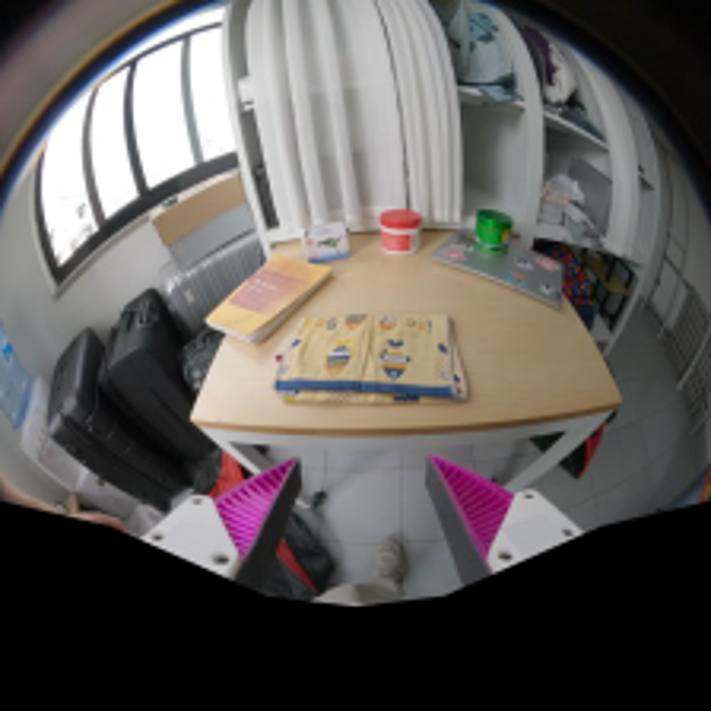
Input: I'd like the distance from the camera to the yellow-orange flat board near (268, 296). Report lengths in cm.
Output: Roughly 52.2 centimetres.
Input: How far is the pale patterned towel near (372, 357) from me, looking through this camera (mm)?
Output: Roughly 408 millimetres.
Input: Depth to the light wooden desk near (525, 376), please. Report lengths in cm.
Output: 35.8 centimetres or so.
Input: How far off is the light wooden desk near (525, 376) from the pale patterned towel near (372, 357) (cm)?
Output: I get 23.4 centimetres.
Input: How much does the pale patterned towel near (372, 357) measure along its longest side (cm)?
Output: I'd guess 27.6 centimetres.
